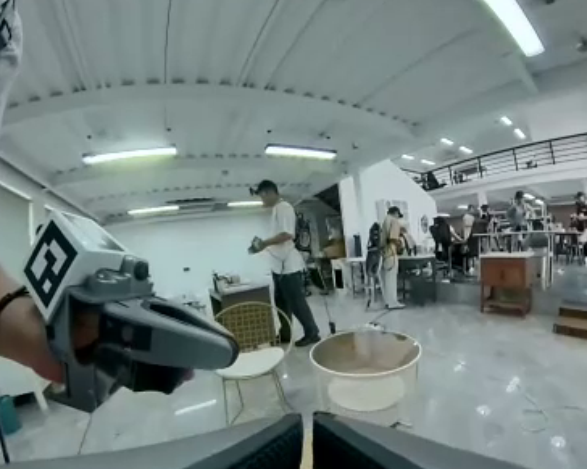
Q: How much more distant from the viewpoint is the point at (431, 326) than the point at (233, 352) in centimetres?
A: 225
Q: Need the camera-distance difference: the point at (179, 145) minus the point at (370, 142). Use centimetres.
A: -76
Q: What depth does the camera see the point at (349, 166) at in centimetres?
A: 512
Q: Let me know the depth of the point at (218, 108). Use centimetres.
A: 281
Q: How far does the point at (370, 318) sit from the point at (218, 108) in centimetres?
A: 331
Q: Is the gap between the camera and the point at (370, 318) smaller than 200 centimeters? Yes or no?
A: no
